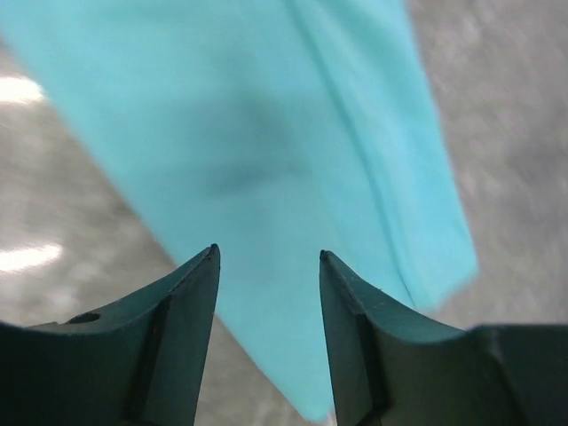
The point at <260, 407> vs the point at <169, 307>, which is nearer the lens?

It's the point at <169, 307>.

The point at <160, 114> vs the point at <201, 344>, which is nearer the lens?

It's the point at <201, 344>.

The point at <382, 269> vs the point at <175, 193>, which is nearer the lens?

It's the point at <175, 193>.

